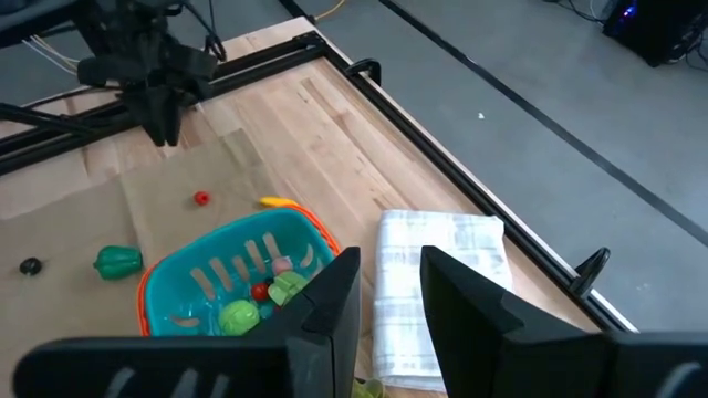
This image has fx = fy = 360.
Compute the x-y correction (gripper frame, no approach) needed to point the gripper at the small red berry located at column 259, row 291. left 154 mm, down 243 mm
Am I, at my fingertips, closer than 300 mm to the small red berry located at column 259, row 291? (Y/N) N
